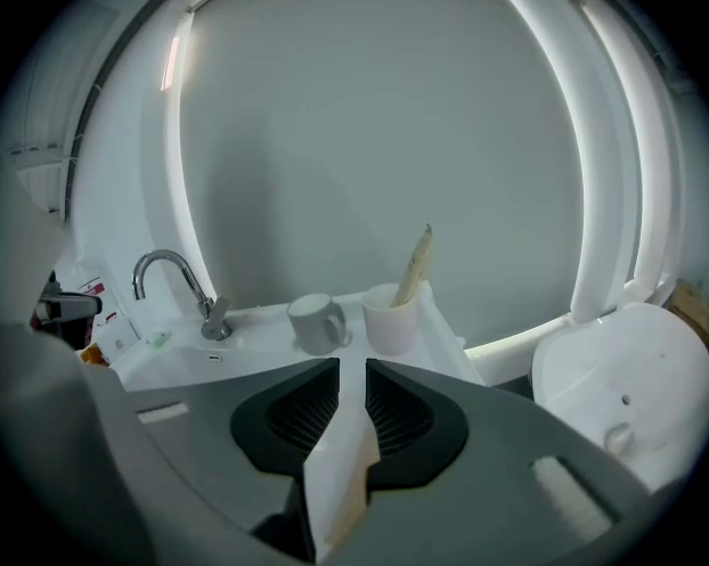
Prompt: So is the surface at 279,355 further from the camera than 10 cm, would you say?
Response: Yes.

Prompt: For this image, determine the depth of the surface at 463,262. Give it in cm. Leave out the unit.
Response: 45.6

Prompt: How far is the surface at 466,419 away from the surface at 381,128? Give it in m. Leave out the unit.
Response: 0.530

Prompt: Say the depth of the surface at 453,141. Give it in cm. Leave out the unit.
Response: 33.5

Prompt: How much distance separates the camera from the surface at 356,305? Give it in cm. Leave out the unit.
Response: 35.6

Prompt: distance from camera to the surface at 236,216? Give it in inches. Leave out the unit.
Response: 18.0

